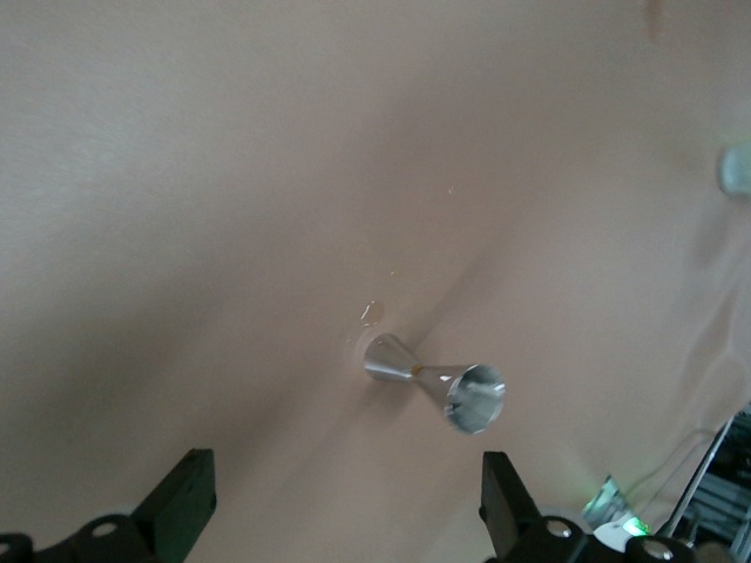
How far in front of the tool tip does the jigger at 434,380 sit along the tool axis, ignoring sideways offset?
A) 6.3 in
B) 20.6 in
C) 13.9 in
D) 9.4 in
A
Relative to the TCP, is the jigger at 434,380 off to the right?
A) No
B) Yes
B
